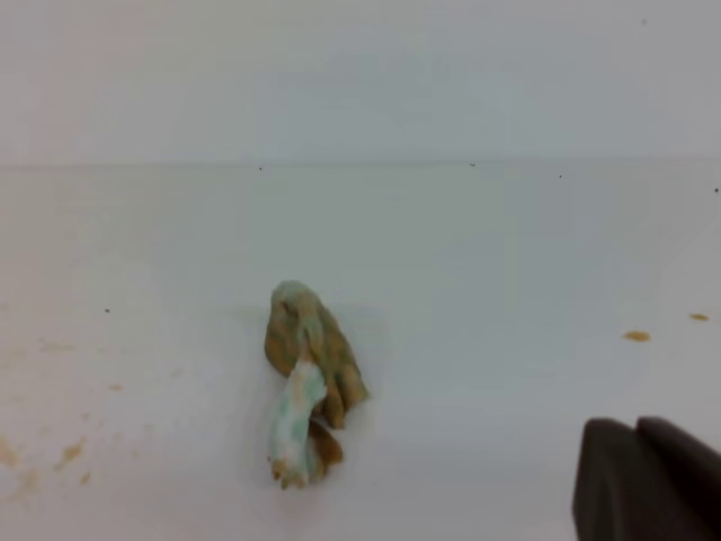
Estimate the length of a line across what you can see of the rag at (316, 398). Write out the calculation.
Physical size ~ 9.8 cm
Opposite edges: (313, 291), (319, 478)
Apparent size = sqrt((319 - 313)**2 + (478 - 291)**2) = 187 px
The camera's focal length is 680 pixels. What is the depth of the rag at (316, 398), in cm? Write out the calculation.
Depth = focal length * physical size / apparent size = 680 * 9.8 / 187 = 35.6 cm
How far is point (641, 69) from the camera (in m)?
0.55
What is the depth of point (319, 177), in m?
0.57
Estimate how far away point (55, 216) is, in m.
0.50
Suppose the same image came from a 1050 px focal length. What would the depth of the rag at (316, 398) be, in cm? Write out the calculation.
Depth = focal length * physical size / apparent size = 1050 * 9.8 / 187 = 55.0 cm
